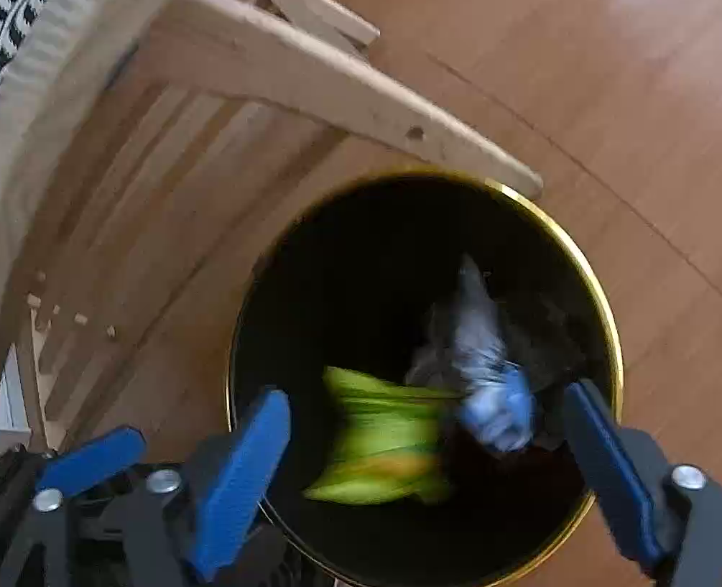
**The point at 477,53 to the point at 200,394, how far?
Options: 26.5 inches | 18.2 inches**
26.5 inches

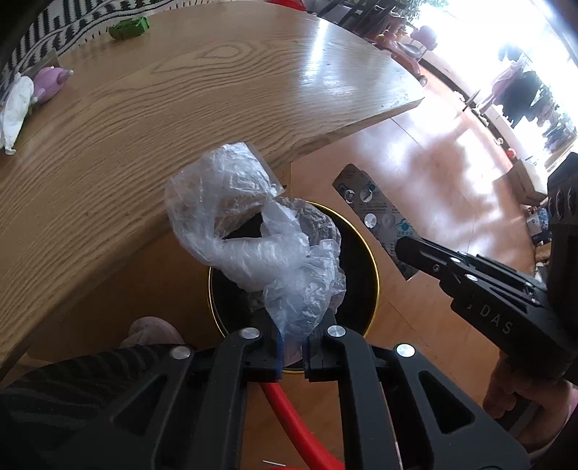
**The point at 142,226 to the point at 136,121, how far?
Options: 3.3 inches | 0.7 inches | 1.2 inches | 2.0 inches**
3.3 inches

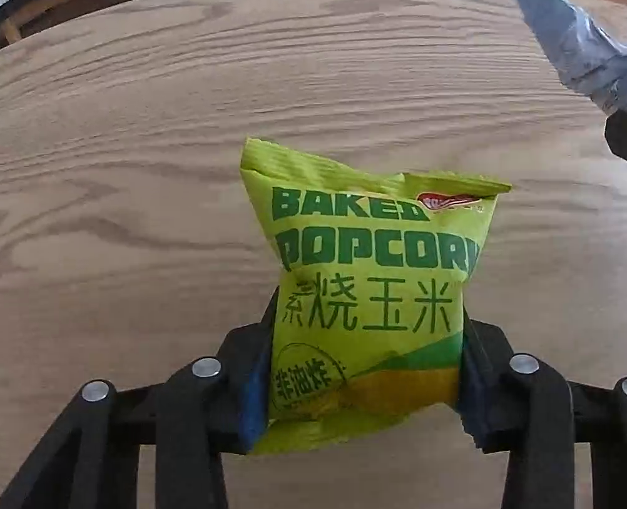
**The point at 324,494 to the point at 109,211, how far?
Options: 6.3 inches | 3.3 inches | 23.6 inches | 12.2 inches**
6.3 inches

